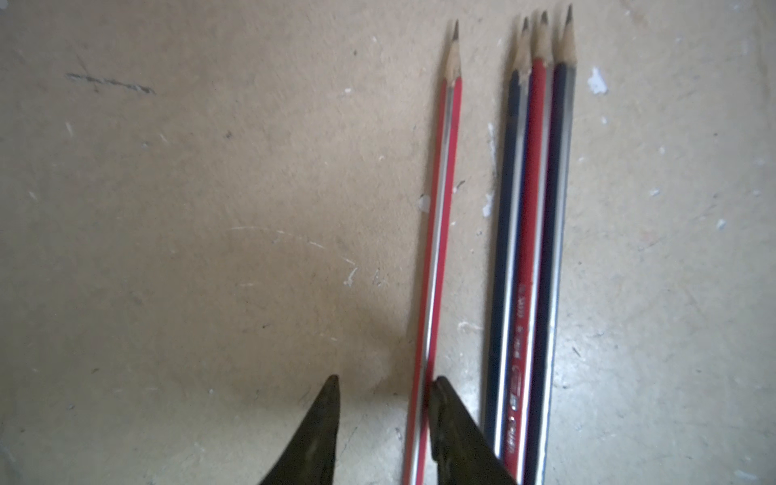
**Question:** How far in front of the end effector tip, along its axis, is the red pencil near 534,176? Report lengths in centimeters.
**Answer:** 3.1 cm in the pointing direction.

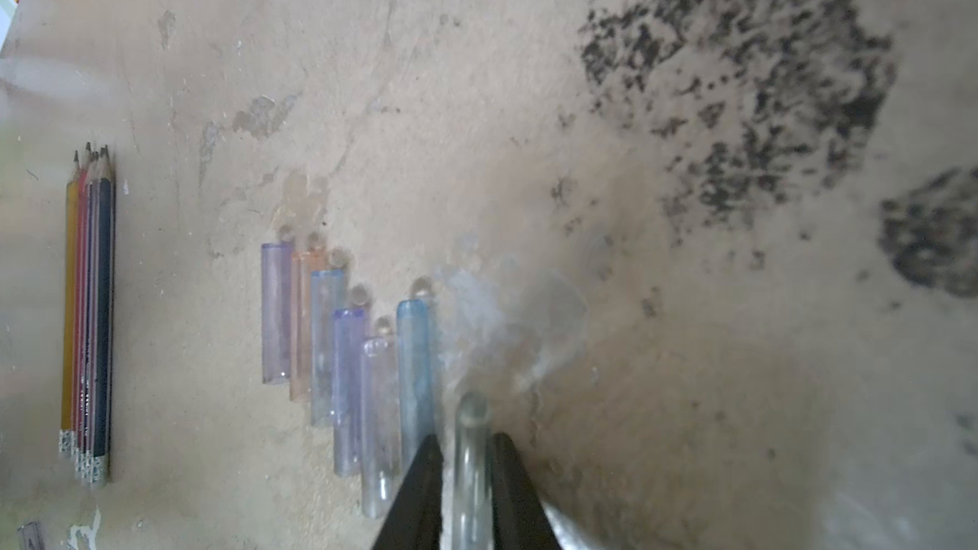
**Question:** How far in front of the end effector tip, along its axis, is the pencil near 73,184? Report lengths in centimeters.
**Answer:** 16.7 cm in the pointing direction.

